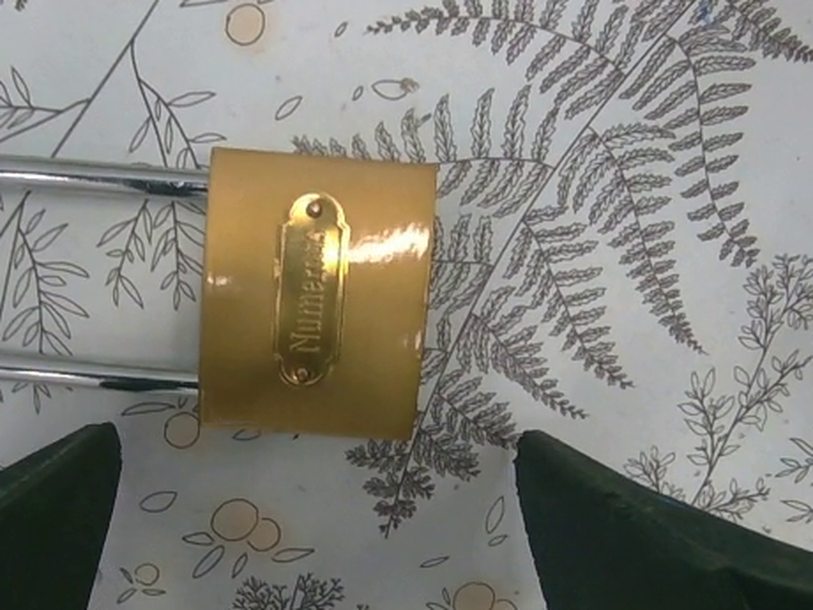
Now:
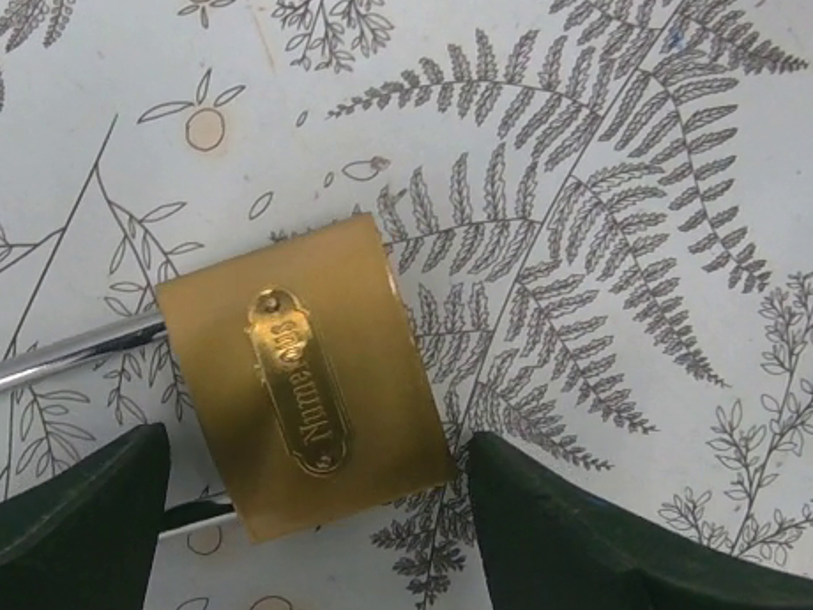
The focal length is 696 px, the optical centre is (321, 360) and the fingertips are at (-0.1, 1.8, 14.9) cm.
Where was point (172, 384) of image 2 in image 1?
[173, 272]
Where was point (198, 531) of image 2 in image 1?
[174, 420]
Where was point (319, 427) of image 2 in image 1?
[309, 339]
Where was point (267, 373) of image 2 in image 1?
[283, 271]
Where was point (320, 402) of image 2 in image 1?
[321, 317]
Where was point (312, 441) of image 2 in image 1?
[298, 351]
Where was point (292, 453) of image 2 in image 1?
[275, 355]
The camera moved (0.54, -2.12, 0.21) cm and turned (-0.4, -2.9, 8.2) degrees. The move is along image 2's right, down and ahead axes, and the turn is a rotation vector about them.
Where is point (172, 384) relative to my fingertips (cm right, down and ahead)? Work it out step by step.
Same point in image 1: (173, 272)
Lens distortion: small
Corrected for the turn = (173, 272) rotated by (0.4, 2.9, -8.2) degrees = (198, 287)
Disparity in y = 287 - 384 = -97 px
Pixels from centre = 287 - 360 = -73 px
Depth = (focal length × move down - pixels from centre × move ahead) / disparity = (696 × (-2.12) - (-73) × 0.21) / (-97) = (-1475.52 - (-15.33)) / (-97) = -1460.19 / (-97) = 15.1 cm
Right of the camera = (x - centre x) × depth / focal length = (172 - 321) × 15.1 / 696 = -3.2 cm
Down from the camera = (y - centre y) × depth / focal length = (384 - 360) × 15.1 / 696 = 0.5 cm
Offset = (right, down, depth) - fingertips = (-3.2, 0.5, 15.1) - (-0.1, 1.8, 14.9) = (-3.1, -1.3, 0.2) cm
Would the fingertips close on that exact spot? maybe
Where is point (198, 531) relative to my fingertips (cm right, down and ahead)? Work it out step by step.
Same point in image 1: (174, 420)
Lens distortion: small
Corrected for the turn = (174, 420) rotated by (0.4, 2.9, -8.2) degrees = (220, 432)
Disparity in y = 432 - 531 = -99 px
Pixels from centre = 432 - 360 = 72 px
Depth = (focal length × move down - pixels from centre × move ahead) / disparity = (696 × (-2.12) - 72 × 0.21) / (-99) = (-1475.52 - 15.12) / (-99) = -1490.64 / (-99) = 15.1 cm
Right of the camera = (x - centre x) × depth / focal length = (198 - 321) × 15.1 / 696 = -2.7 cm
Down from the camera = (y - centre y) × depth / focal length = (531 - 360) × 15.1 / 696 = 3.7 cm
Offset = (right, down, depth) - fingertips = (-2.7, 3.7, 15.1) - (-0.1, 1.8, 14.9) = (-2.6, 1.9, 0.2) cm
Would the fingertips close on that exact spot? maybe
